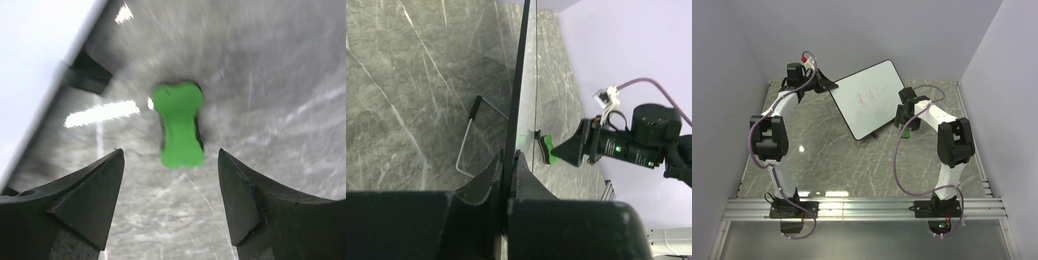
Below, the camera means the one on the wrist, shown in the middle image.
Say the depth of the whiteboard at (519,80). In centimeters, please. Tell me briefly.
From where the picture was taken, the whiteboard at (519,80) is about 14.7 centimeters away.
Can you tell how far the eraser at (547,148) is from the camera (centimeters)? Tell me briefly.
Measured from the camera, the eraser at (547,148) is 53.1 centimeters away.
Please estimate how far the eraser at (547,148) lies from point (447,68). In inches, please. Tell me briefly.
distance from the eraser at (547,148) to point (447,68) is roughly 11.7 inches
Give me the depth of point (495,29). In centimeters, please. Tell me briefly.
From where the picture was taken, point (495,29) is about 47.4 centimeters away.
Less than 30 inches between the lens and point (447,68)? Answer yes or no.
yes
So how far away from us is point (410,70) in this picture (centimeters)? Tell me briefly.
In this image, the depth of point (410,70) is roughly 31.1 centimeters.
